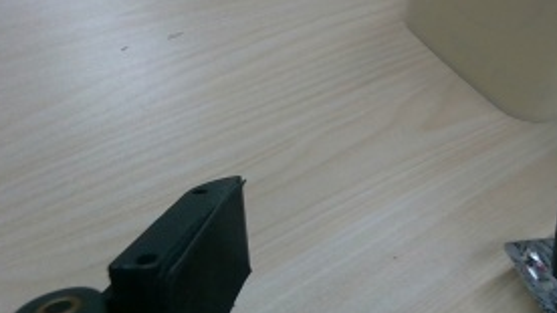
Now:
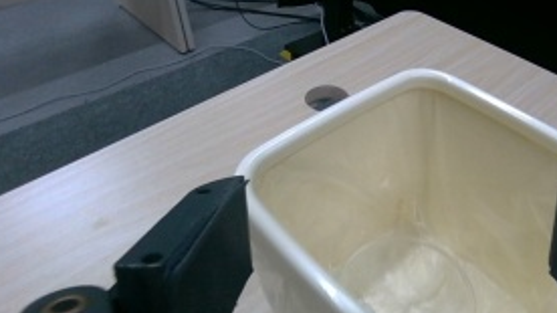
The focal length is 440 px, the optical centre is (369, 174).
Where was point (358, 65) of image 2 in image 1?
out of view
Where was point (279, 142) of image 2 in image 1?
out of view
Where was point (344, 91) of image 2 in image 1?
out of view
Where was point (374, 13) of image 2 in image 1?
out of view
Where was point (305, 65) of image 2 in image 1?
out of view
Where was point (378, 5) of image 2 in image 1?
out of view
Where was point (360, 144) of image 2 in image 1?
out of view
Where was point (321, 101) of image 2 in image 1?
out of view
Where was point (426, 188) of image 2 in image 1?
out of view
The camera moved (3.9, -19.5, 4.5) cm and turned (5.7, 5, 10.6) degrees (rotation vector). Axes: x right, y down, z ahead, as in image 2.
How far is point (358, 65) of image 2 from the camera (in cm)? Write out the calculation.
Match in image 1: out of view, so can't triangulate
Depth ≈ 54.4 cm
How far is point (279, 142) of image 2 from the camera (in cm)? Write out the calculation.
Match in image 1: out of view, so can't triangulate
Depth ≈ 21.1 cm
